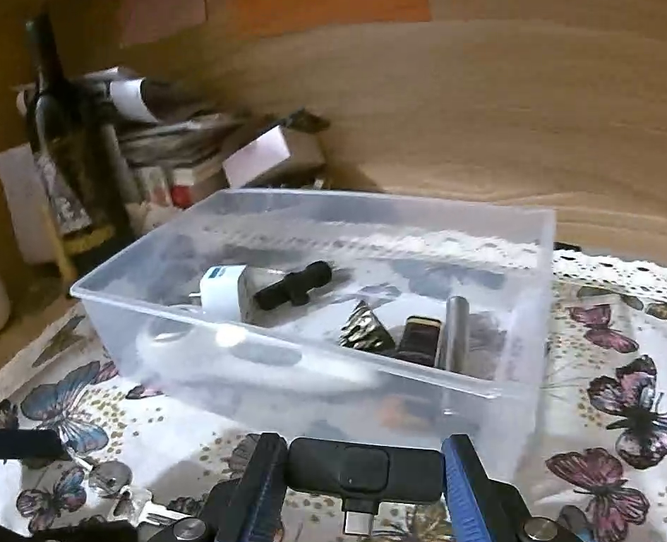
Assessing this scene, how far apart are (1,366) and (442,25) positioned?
502 millimetres

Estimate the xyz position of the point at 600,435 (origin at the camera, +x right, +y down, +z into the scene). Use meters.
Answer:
(0.135, 0.078, 0.179)

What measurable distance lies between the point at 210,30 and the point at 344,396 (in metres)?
0.434

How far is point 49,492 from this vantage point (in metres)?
0.188

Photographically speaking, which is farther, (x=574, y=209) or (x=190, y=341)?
(x=574, y=209)

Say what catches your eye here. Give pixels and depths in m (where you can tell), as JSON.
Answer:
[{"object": "clear plastic bin", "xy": [521, 312]}, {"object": "dark wine bottle", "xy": [59, 157], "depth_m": 0.334}, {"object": "wooden bench", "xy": [20, 312], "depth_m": 0.409}, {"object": "small black adapter", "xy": [363, 471], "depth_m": 0.108}, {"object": "white charger plug", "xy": [225, 291], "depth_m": 0.283}, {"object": "metal cylinder", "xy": [456, 333], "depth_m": 0.247}]

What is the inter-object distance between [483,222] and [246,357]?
0.560ft

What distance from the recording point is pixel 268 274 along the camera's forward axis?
0.366 m

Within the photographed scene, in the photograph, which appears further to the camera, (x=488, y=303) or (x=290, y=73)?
(x=290, y=73)

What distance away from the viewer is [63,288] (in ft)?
1.418

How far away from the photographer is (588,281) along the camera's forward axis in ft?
0.977

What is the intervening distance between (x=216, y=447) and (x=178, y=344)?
58mm

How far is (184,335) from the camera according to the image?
0.648 ft

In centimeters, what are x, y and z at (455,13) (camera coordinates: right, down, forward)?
(10.0, -23.0, 32.4)

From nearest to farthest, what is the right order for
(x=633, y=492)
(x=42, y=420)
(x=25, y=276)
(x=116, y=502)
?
(x=633, y=492)
(x=116, y=502)
(x=42, y=420)
(x=25, y=276)

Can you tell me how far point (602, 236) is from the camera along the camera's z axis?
14.01 inches

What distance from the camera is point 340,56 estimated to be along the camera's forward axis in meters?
0.387

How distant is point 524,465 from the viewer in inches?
6.84
